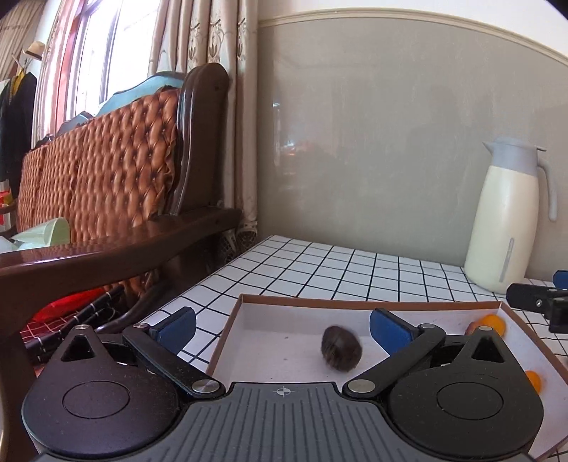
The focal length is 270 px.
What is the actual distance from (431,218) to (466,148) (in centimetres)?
17.3

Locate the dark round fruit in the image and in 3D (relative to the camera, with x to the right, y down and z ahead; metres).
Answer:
[342,349], at (0.052, 0.093, 0.222)

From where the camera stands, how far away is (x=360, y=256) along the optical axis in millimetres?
511

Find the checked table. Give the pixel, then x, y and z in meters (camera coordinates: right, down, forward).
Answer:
(355, 270), at (0.126, 0.044, 0.453)

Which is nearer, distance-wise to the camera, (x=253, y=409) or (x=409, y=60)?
(x=253, y=409)

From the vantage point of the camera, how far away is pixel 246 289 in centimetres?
37.9

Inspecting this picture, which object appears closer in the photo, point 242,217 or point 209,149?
point 209,149

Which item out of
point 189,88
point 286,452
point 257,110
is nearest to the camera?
point 286,452

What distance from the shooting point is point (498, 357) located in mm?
63

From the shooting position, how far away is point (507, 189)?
1.046 feet

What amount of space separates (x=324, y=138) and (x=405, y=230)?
26.9 centimetres

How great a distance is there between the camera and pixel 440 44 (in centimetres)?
37.4

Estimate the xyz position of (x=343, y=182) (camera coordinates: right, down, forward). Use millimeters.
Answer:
(131, -137, 563)

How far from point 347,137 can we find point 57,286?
0.57m

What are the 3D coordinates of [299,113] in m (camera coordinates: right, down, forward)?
(0.037, -0.300, 0.553)

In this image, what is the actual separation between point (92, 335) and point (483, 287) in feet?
1.72

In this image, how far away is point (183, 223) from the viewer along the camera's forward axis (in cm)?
43.4

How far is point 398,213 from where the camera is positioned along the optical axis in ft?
1.75

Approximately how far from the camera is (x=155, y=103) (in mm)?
488

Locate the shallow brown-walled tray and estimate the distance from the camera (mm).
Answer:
[355,306], 266 mm
